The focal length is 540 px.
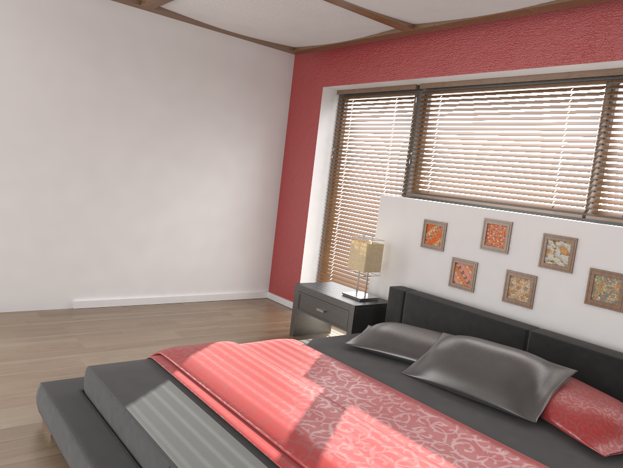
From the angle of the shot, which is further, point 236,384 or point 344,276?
point 344,276

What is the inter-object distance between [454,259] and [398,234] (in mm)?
540

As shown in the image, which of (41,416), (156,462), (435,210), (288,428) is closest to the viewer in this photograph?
(156,462)

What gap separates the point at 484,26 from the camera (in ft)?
11.9

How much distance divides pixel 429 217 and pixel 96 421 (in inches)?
99.5

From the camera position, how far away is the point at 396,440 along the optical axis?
6.44ft

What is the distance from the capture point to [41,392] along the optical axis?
2439 mm

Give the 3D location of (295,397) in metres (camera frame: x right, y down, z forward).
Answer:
(-0.06, 0.68, 2.23)

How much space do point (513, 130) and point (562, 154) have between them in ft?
1.18

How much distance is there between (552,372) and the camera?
2.53 m

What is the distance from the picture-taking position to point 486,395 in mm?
2486

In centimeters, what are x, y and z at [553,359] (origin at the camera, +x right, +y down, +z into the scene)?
(131, 68, 291)

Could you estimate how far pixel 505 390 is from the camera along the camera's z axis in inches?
96.5

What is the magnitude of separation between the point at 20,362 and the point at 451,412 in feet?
8.00

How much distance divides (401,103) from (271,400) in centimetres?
298

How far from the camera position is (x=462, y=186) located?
396 centimetres

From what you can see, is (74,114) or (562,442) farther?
(74,114)

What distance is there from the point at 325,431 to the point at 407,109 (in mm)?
3138

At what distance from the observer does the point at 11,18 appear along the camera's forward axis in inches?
149

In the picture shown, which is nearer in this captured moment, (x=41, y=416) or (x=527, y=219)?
(x=41, y=416)

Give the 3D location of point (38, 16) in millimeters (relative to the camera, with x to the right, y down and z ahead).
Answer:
(-1969, -1570, 3894)

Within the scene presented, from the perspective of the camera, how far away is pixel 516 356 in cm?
259

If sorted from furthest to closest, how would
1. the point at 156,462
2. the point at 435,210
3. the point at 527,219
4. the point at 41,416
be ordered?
1. the point at 435,210
2. the point at 527,219
3. the point at 41,416
4. the point at 156,462
